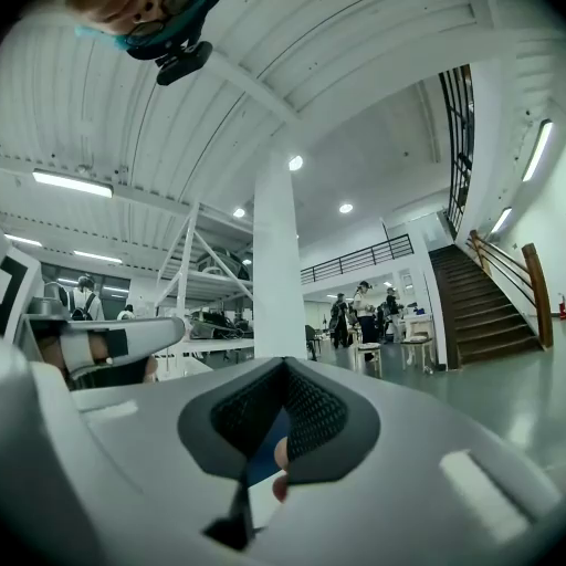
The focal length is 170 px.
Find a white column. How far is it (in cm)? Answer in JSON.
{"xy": [280, 317], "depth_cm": 95.9}
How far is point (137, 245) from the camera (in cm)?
290.6
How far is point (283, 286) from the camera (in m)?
1.020
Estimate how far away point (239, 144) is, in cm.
143.3
